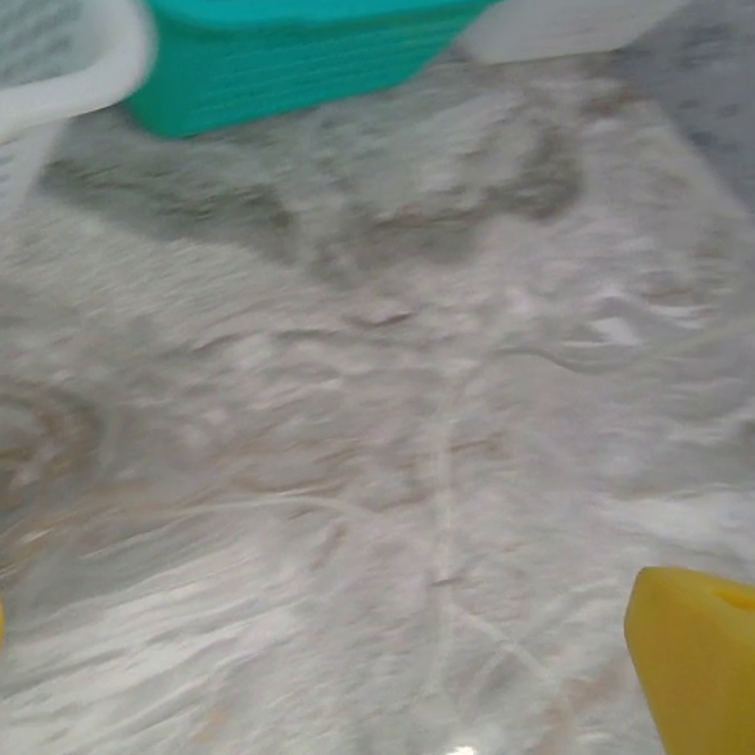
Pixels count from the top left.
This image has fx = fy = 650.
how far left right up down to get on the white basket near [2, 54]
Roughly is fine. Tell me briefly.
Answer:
Jog 125 mm to the left and 73 mm up.
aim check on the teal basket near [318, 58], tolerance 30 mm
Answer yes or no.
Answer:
no
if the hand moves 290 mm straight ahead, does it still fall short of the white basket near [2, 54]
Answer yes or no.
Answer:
no
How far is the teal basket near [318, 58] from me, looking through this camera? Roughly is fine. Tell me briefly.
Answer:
Somewhere near 310 mm.
